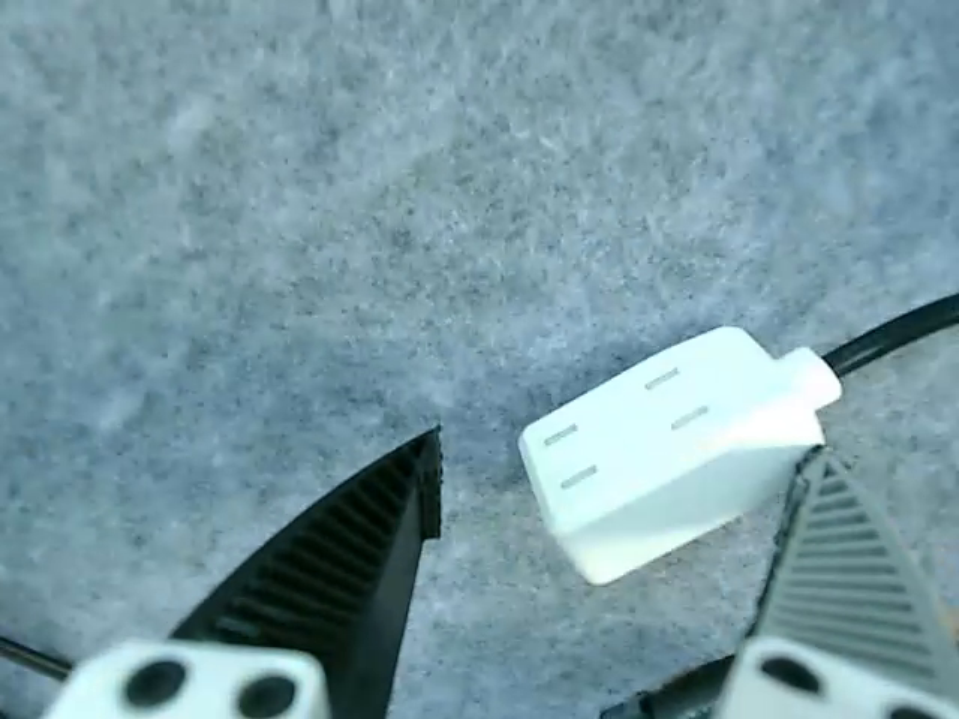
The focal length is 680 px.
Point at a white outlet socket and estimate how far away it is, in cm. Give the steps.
Position in the image: (661, 442)
Endpoints: (642, 361), (729, 520)
Apparent size = √((729 − 642)² + (520 − 361)²) = 181 px
Real size ≈ 3.4 cm
Depth = focal length × real size ÷ apparent size = 680 × 3.4 ÷ 181 = 12.8 cm
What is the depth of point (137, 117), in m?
0.13
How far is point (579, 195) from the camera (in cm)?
12.7
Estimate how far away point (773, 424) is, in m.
0.12
